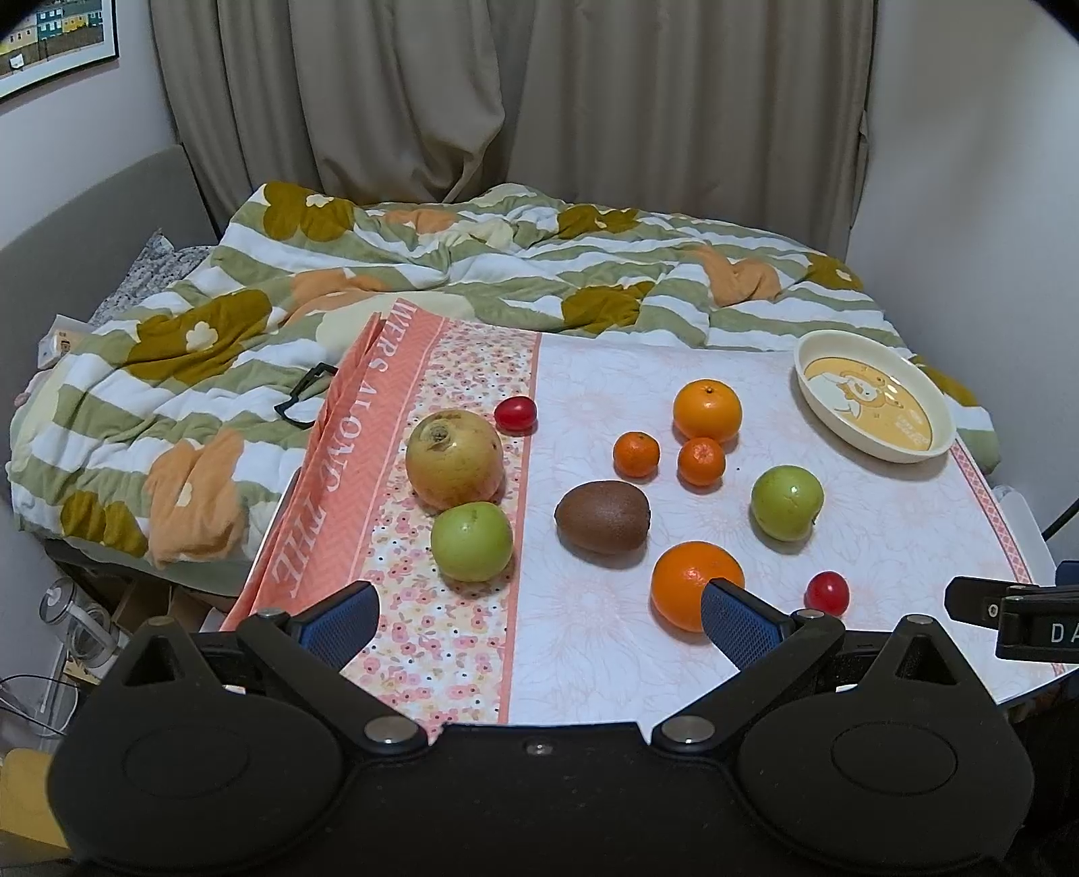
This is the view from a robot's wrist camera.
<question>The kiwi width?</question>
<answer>63 mm</answer>
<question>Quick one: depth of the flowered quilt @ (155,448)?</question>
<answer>668 mm</answer>
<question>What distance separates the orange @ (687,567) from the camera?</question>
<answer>286 mm</answer>
